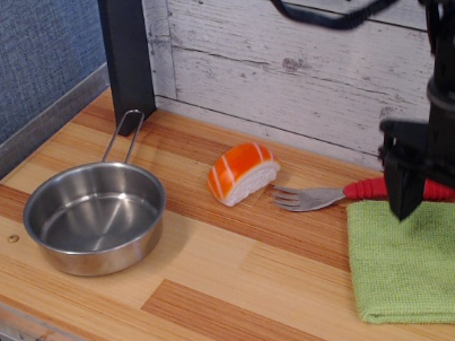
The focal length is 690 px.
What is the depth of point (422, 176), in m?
0.434
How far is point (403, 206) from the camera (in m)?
0.454
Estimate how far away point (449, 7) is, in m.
0.364
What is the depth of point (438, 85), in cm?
37.3
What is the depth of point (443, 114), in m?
0.383
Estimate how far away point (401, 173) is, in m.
0.432
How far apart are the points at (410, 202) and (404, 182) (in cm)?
2.7
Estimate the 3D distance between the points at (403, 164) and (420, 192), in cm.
4.3
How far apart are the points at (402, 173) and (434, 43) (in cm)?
8.9
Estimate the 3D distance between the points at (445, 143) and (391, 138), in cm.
4.8
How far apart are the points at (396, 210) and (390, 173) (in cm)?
3.2
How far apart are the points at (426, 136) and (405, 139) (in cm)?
1.3
